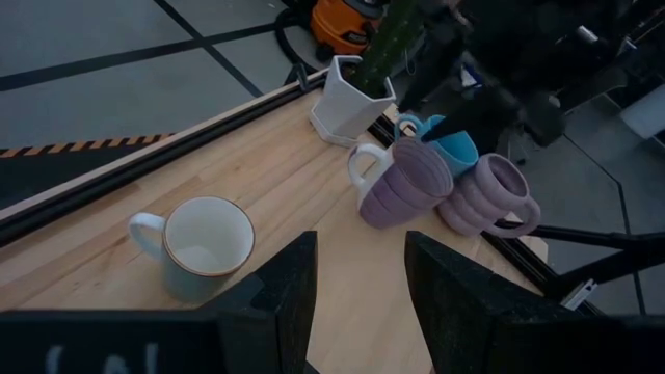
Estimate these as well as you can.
In the wrist camera image, does the white mug near x=204, y=248 need to be moved right or left to be at the taller ribbed lavender mug near x=405, y=185? right
Should the gripper go up or down in the frame to retreat from the white mug near x=204, y=248? up
Relative to the photo, should the taller ribbed lavender mug near x=405, y=185 be pushed down or up so it arrives at the white mug near x=204, y=248? down
